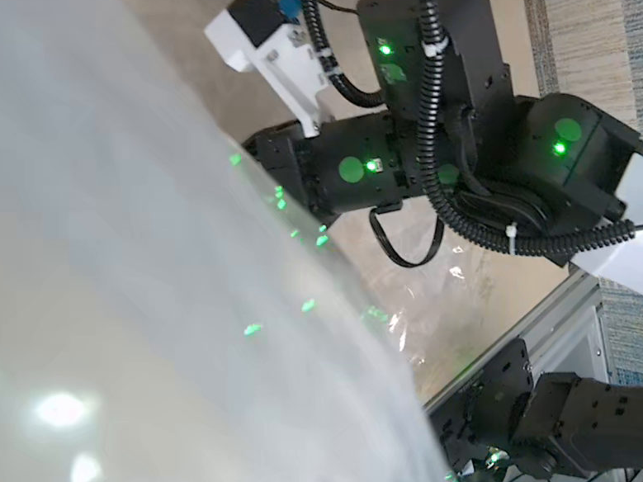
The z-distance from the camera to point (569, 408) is 505 mm.
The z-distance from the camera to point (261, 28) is 347 mm.
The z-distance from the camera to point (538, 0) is 674 mm.
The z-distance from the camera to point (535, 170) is 276 mm.
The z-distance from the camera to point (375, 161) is 335 mm.
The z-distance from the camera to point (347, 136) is 344 mm.
